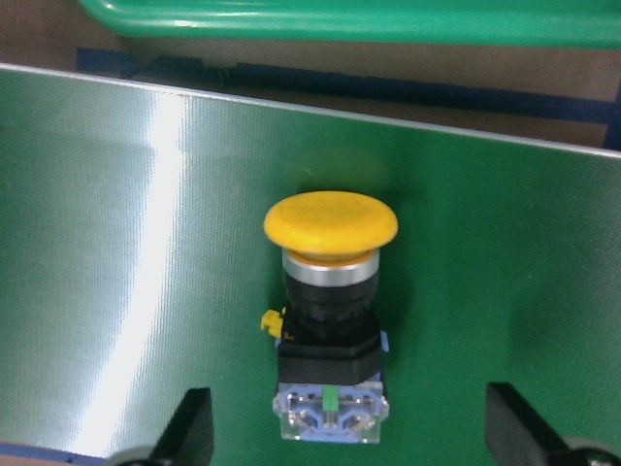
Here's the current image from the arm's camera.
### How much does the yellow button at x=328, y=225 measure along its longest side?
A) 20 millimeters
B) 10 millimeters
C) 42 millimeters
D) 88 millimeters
C) 42 millimeters

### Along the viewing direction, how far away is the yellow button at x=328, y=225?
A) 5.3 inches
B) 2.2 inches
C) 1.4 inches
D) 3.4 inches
A) 5.3 inches

